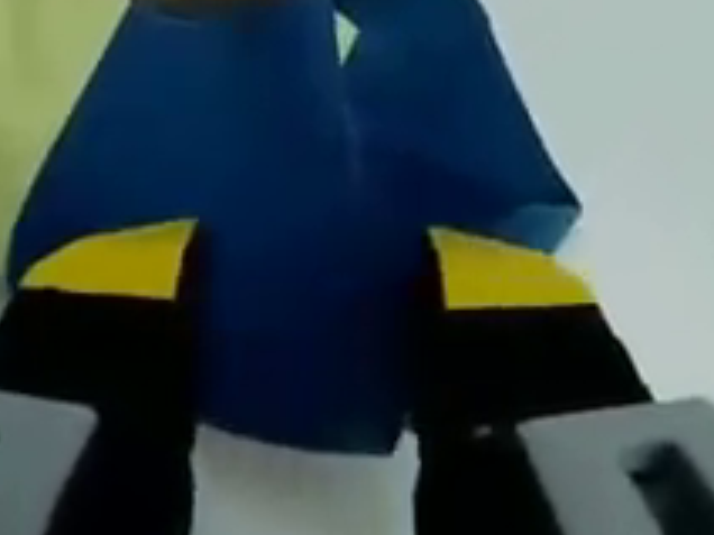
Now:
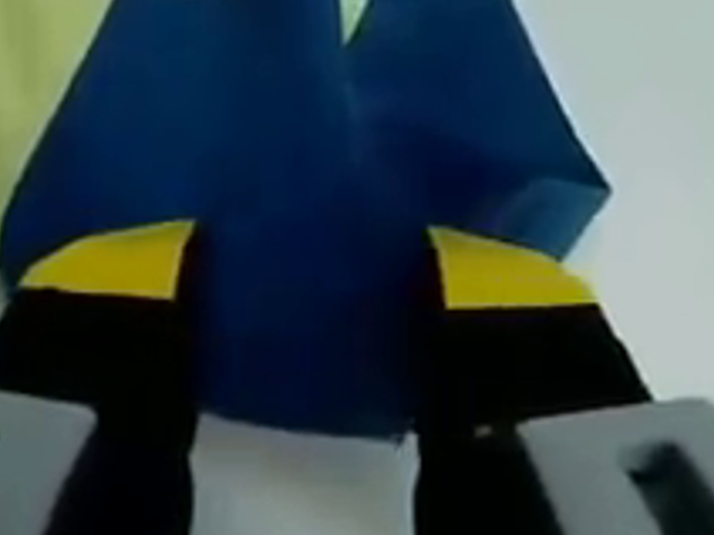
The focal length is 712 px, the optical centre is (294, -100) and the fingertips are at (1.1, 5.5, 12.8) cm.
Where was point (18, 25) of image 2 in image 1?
[25, 49]
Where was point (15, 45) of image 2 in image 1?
[22, 68]
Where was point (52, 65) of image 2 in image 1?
[58, 88]
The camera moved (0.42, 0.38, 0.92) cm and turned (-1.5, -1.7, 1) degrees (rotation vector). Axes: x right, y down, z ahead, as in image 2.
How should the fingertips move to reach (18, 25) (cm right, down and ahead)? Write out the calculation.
In image 1: (25, 49)
Lens distortion: significant, but it mostly cancels in the depth
Corrected for the turn = (25, 49) rotated by (1.5, 1.7, -1) degrees = (53, 33)
Shift in x = 53 - 18 = 35 px
Pixels from centre = 53 - 294 = -241 px
Depth = (focal length * move right - pixels from centre * move ahead) / shift = (712 * 0.42 - (-241) * 0.92) / 35 = (299.04 - (-221.72)) / 35 = 520.76 / 35 = 14.9 cm
Right of the camera ≈ -6.2 cm
Down from the camera ≈ 2.8 cm
Offset = (right, down, depth) - fingertips = (-6.2, 2.8, 14.9) - (1.1, 5.5, 12.8) = (-7.3, -2.7, 2.1) cm
Between the fingers? no
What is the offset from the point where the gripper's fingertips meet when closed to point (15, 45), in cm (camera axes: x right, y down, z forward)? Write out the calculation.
In image 1: (22, 68)
Lens distortion: significant, but it mostly cancels in the depth
Corrected for the turn = (22, 68) rotated by (1.5, 1.7, -1) degrees = (50, 51)
Shift in x = 50 - 15 = 35 px
Pixels from centre = 50 - 294 = -244 px
Depth = (focal length * move right - pixels from centre * move ahead) / shift = (712 * 0.42 - (-244) * 0.92) / 35 = (299.04 - (-224.48)) / 35 = 523.52 / 35 = 15.0 cm
Right of the camera ≈ -6.3 cm
Down from the camera ≈ 3.3 cm
Offset = (right, down, depth) - fingertips = (-6.3, 3.3, 15.0) - (1.1, 5.5, 12.8) = (-7.4, -2.2, 2.2) cm
Between the fingers? no
